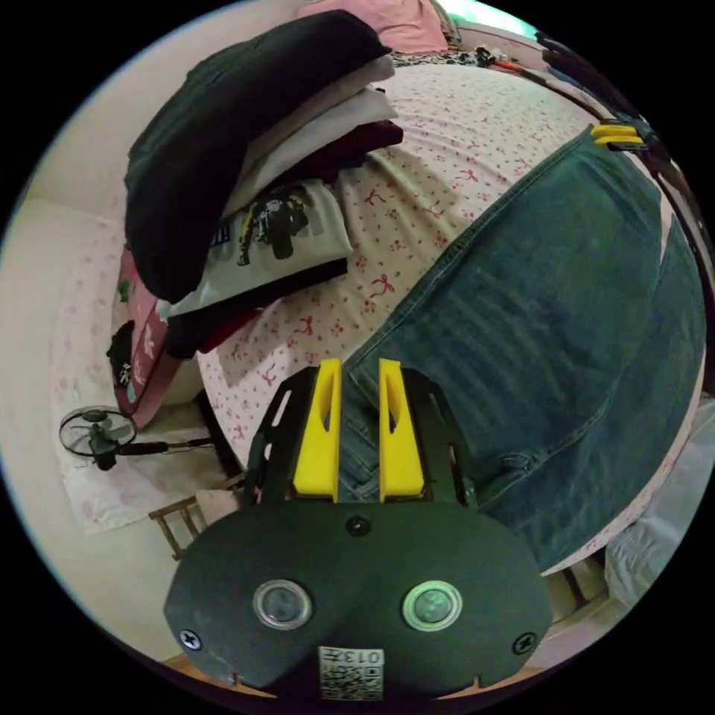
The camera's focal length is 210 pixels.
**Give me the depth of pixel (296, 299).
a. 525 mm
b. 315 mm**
b. 315 mm

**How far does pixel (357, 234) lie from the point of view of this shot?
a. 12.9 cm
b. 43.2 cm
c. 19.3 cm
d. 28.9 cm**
d. 28.9 cm

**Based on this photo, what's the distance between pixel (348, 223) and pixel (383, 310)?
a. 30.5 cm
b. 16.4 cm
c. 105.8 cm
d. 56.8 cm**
b. 16.4 cm

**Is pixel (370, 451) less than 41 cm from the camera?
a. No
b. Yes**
b. Yes

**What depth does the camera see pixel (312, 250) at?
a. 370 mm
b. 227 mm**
b. 227 mm

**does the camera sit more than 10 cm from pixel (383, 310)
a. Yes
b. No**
a. Yes

